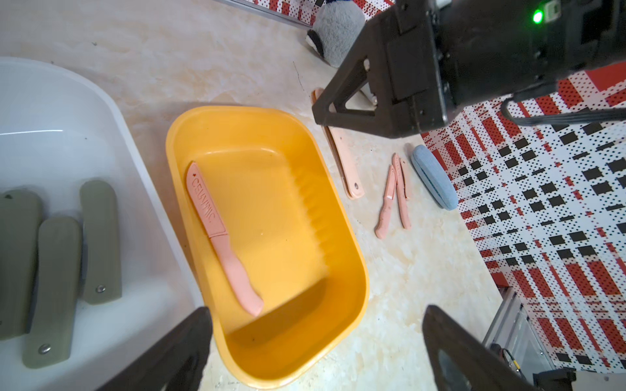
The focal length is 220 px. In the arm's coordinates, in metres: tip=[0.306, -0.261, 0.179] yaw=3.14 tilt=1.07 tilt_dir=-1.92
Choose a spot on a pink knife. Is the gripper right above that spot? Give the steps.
Pink knife: pixel (251, 302)
Where the gripper would land: (227, 320)
Error right in the image ~ 0.019 m
Error up in the image ~ 0.016 m
Image right, in the arm's axes = (cos(yaw), sin(yaw)) = (cos(3.14), sin(3.14)) = (-1.000, 0.002)
Image up, in the arm's axes = (-sin(yaw), cos(yaw)) = (-0.002, -1.000)
Move = error right * image right + error up * image up = 0.019 * (-1.000, 0.002) + 0.016 * (-0.002, -1.000) = (-0.019, -0.016) m
New position = tip + move = (0.306, -0.261) + (-0.019, -0.016) = (0.287, -0.277) m
Length of the move = sqrt((-0.019)**2 + (-0.016)**2) = 0.025 m
Lined up (within 0.02 m)? 0.025 >= 0.02, so no
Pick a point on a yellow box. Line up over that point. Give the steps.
Yellow box: pixel (253, 150)
Where the gripper would land: (227, 320)
Error right in the image ~ -0.003 m
Error up in the image ~ 0.193 m
Image right, in the arm's axes = (cos(yaw), sin(yaw)) = (cos(3.14), sin(3.14)) = (-1.000, 0.002)
Image up, in the arm's axes = (-sin(yaw), cos(yaw)) = (-0.002, -1.000)
Move = error right * image right + error up * image up = -0.003 * (-1.000, 0.002) + 0.193 * (-0.002, -1.000) = (0.003, -0.193) m
New position = tip + move = (0.306, -0.261) + (0.003, -0.193) = (0.309, -0.454) m
Length of the move = sqrt(0.003**2 + (-0.193)**2) = 0.193 m
Lined up before the move (within 0.02 m)? 0.193 >= 0.02, so no
